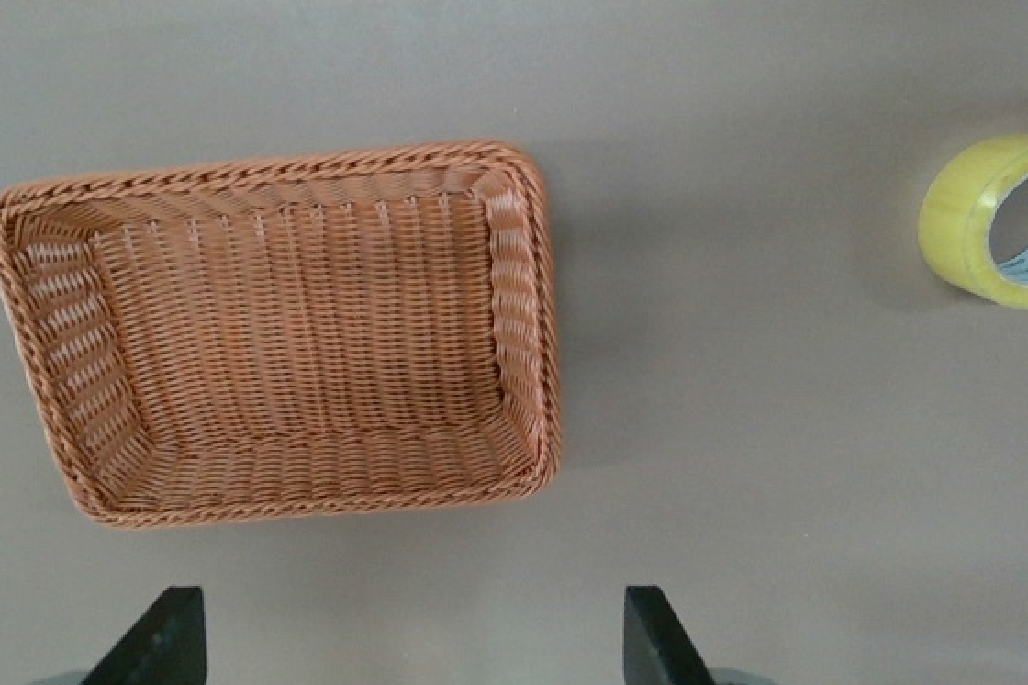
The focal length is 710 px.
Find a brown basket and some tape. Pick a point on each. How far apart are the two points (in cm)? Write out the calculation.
Brown basket: pixel (305, 335), depth ≈ 51.1 cm
Tape: pixel (962, 201), depth ≈ 45.9 cm
Gap across the image ≈ 44.7 cm
Depth gap = 51.1 - 45.9 = 5.2 cm
Distance = √(gap across the image² + depth gap²) = √(44.7² + 5.2²) = 45.0 cm
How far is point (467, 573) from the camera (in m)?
0.585
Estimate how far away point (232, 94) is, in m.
0.462
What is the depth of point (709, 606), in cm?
59.9
